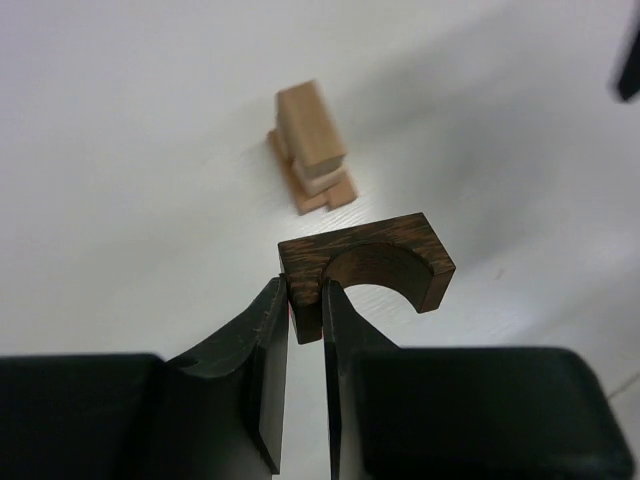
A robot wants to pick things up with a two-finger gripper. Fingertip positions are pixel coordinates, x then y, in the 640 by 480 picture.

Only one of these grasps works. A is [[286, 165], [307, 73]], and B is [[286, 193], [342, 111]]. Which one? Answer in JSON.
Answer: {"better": "B", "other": "slips"}

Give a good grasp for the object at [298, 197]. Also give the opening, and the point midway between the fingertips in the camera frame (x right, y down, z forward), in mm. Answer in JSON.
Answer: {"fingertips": [[272, 165], [348, 128]], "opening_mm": 67, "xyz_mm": [-10, -73, 305]}

